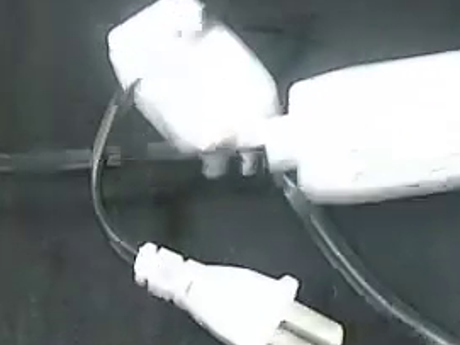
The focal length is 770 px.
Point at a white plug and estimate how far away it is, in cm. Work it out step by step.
Location: (387, 130)
Edge pixels: (354, 66), (374, 199)
Apparent span = sqrt((374 - 354)^2 + (199 - 66)^2) = 134 px
Physical span ≈ 3.6 cm
Depth = focal length * physical span / apparent span = 770 * 3.6 / 134 = 20.7 cm
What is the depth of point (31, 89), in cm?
24.6
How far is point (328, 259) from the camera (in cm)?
21.2
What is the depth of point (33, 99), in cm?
24.4
